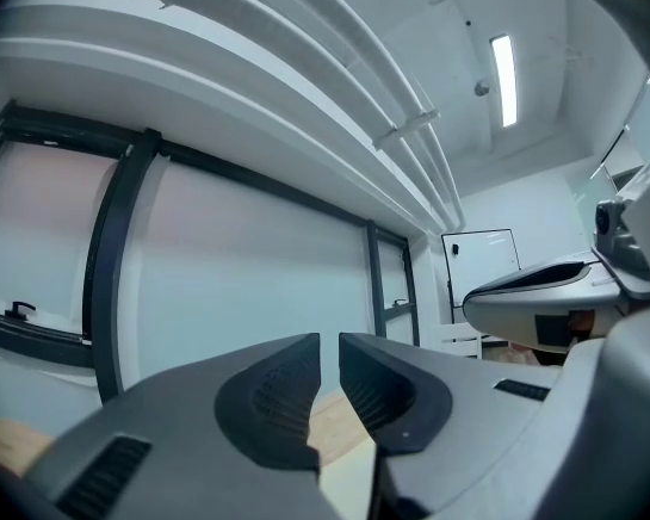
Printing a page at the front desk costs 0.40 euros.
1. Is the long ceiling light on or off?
It's on.
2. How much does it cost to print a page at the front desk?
Printing a page there costs 0.40 euros.
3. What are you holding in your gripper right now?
Nothing, it's empty.
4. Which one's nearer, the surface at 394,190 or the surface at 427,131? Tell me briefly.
That's the surface at 427,131.
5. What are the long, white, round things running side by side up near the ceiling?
Pipes.
